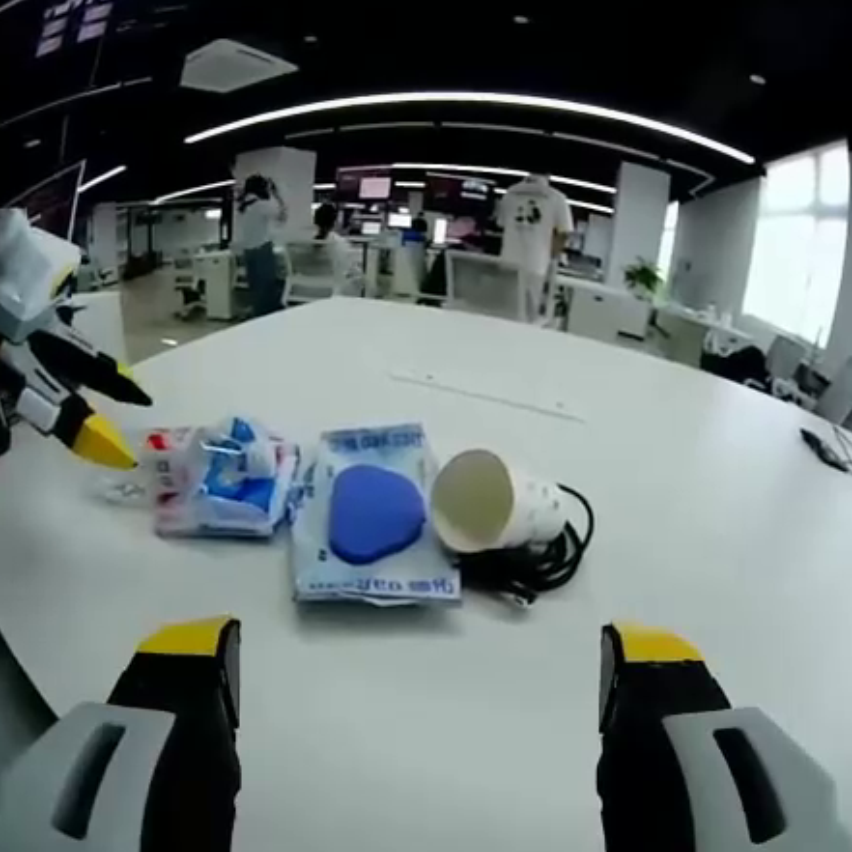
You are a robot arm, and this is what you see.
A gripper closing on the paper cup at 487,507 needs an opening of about 5.7 cm.
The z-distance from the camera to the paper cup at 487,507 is 25.1 cm.
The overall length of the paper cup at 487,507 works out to 9.4 cm.
